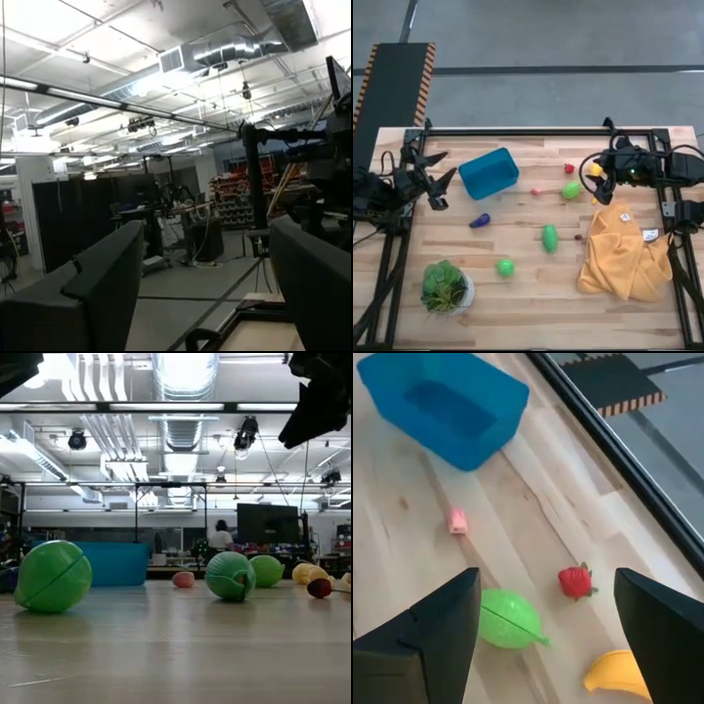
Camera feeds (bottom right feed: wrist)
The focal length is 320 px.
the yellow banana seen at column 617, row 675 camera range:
0.28 m.
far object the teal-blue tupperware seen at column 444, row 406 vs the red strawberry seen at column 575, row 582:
The teal-blue tupperware.
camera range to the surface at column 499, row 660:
0.30 m.
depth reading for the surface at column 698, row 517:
1.57 m.
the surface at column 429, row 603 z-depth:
0.08 m.
